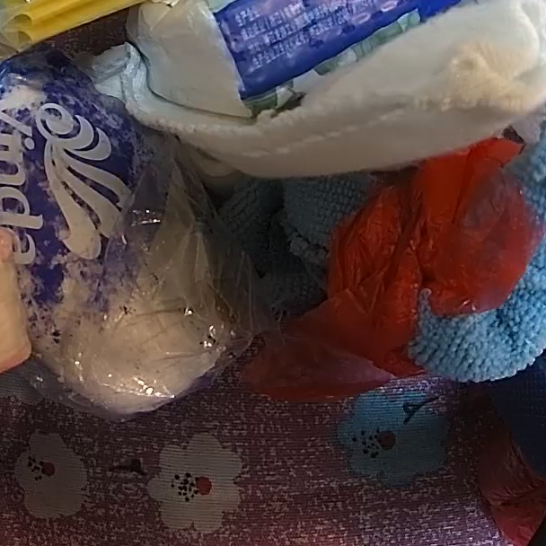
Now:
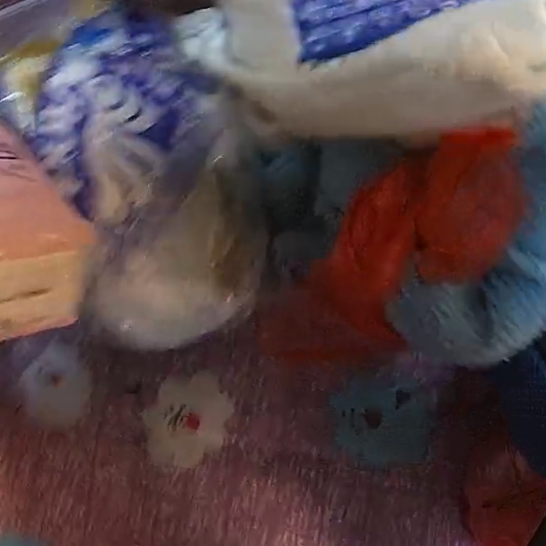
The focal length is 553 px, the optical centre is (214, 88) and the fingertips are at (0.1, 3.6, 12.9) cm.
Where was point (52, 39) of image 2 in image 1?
out of view
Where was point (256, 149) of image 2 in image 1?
[205, 191]
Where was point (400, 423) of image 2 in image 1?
[413, 436]
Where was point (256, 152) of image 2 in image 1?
[206, 194]
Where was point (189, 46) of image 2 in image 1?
[110, 86]
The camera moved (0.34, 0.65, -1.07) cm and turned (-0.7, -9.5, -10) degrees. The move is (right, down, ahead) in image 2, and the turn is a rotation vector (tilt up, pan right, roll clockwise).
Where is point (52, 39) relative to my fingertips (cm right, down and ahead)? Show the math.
Same point in image 1: out of view, so can't triangulate
Depth ≈ 12.8 cm
Right of the camera ≈ -3.9 cm
Down from the camera ≈ -1.2 cm
From the fingertips = (right, down, depth) - fingertips = (-3.9, -1.2, 12.8) - (0.1, 3.6, 12.9) = (-4.0, -4.8, -0.1) cm
Would the fingertips close on that exact spot? no
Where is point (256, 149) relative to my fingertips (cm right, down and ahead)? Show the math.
Same point in image 1: (205, 191)
Lens distortion: small
Corrected for the turn = (205, 191) rotated by (0.7, 9.5, 10) degrees = (279, 190)
Parallax in y = 190 - 149 = 41 px
Pixels from centre = 190 - 88 = 102 px
Depth = (focal length * move down - pixels from centre * move ahead) / parallax = (553 * 0.65 - 102 * (-1.07)) / 41 = (359.45 - (-109.14)) / 41 = 468.59 / 41 = 11.4 cm
Right of the camera = (x - centre x) * depth / focal length = (256 - 214) * 11.4 / 553 = 0.9 cm
Down from the camera = (y - centre y) * depth / focal length = (149 - 88) * 11.4 / 553 = 1.3 cm
From the fingertips = (right, down, depth) - fingertips = (0.9, 1.3, 11.4) - (0.1, 3.6, 12.9) = (0.8, -2.3, -1.5) cm
Would the fingertips close on that exact spot? no
